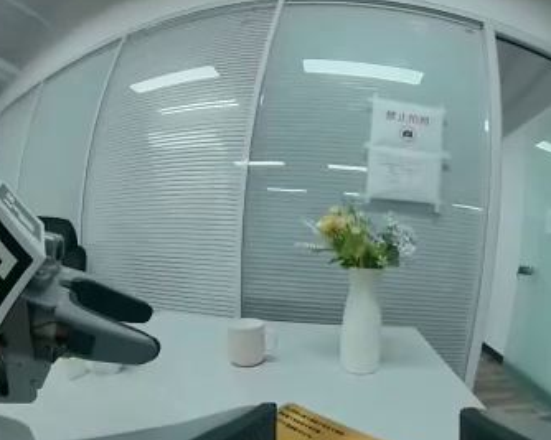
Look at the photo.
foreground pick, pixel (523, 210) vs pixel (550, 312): Pixel (550, 312)
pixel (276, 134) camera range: 45 inches
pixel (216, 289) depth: 45 inches
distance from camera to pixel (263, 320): 42 inches
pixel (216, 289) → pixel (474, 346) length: 47 inches
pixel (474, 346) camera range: 29 inches
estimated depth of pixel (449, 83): 37 inches
